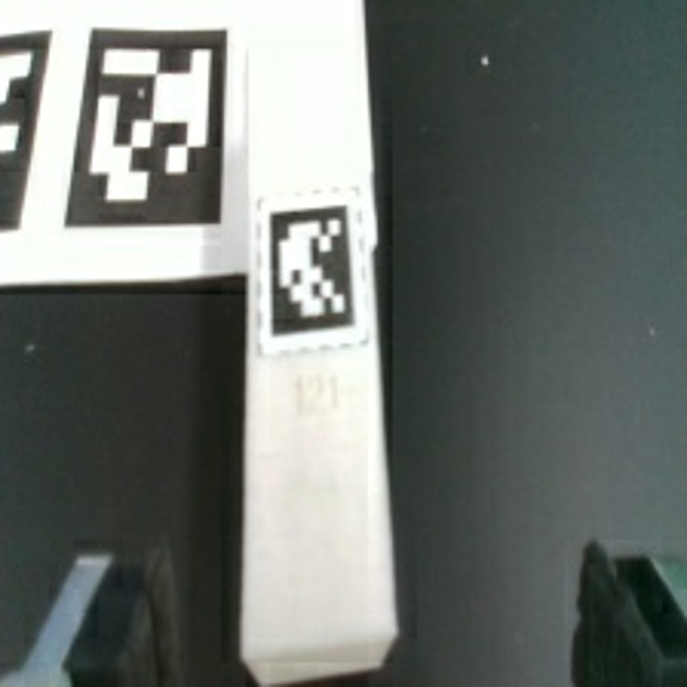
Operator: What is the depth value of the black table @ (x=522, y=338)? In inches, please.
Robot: 5.9 in
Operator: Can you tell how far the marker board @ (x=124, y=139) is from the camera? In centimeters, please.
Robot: 16.4 cm
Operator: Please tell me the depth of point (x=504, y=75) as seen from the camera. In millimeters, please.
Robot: 179 mm
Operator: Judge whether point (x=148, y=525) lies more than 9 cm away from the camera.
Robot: Yes
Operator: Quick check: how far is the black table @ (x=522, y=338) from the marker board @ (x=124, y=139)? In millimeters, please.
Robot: 136 mm
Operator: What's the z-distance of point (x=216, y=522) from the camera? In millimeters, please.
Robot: 132 mm
